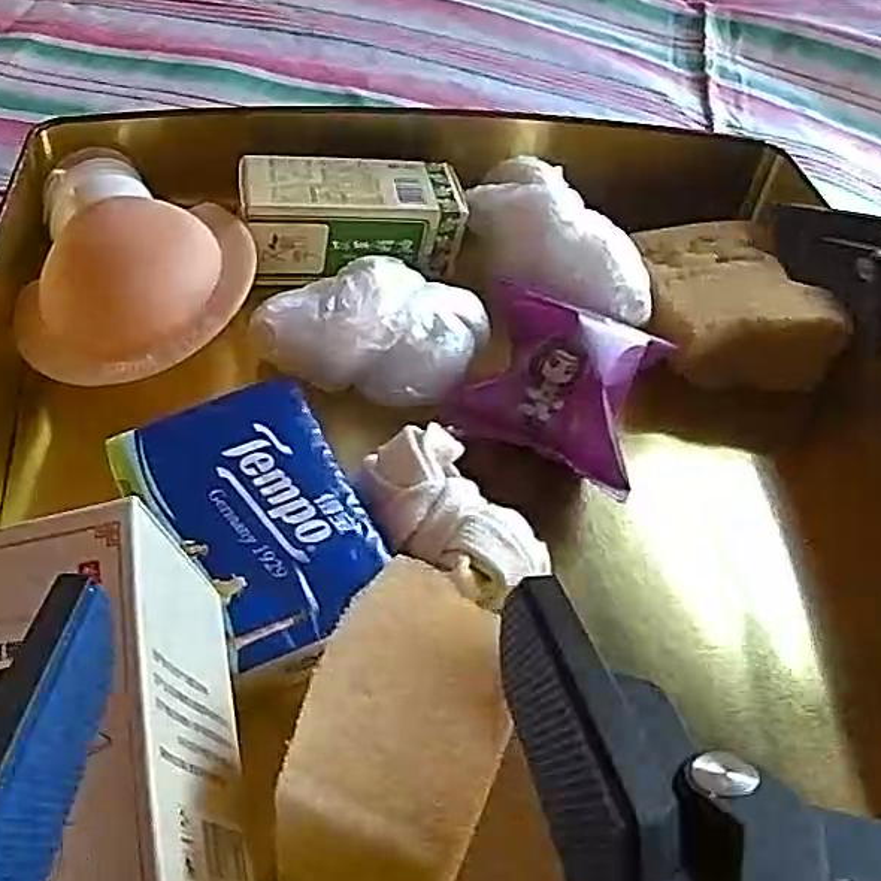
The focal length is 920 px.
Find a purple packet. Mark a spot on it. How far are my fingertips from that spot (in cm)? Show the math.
Where the fingertips would meet: at (304, 590), depth ≈ 13.1 cm
Purple packet: at (551, 377), depth ≈ 24.1 cm
Forward = object depth - fingertip depth = 24.1 - 13.1 = 11.0 cm
Right of the fingertips ≈ 6.6 cm
Down from the fingertips ≈ -2.8 cm
Total distance = √(forward² + right² + down²) = √(11.0² + 6.6² + (-2.8)²) = 13.1 cm
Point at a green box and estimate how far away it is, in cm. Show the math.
Position in the image: (350, 212)
Opposite edges: (247, 221), (463, 221)
Size in the image = 463 - 247 = 216 px
Actual size ≈ 6.8 cm
Distance from the camera = focal length · actual size / size in the image = 920 · 6.8 / 216 = 29.0 cm
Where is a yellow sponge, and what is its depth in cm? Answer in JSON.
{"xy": [387, 787], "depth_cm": 13.8}
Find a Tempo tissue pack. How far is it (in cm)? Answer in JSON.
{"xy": [268, 503], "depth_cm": 21.6}
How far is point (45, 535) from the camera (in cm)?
16.2
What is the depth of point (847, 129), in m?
0.44
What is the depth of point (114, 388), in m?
0.26
